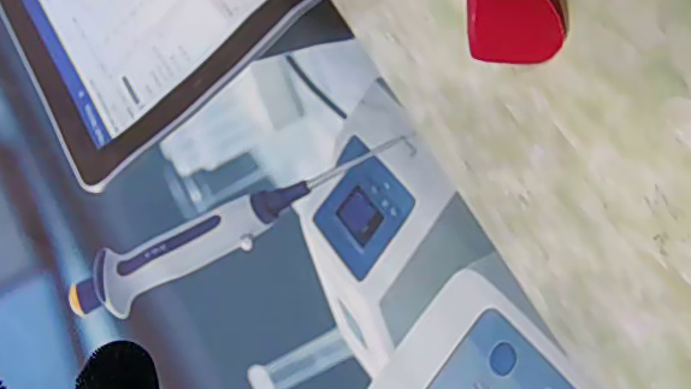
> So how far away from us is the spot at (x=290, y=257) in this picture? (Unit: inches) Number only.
28.0
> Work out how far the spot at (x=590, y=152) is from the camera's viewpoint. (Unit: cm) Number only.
36.7
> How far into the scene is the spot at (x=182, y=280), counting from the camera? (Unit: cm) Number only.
70.9
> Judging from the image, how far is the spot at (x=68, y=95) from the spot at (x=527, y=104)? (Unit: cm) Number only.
62.5
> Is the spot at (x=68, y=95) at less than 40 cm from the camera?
Nope
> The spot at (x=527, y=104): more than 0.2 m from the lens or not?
Yep
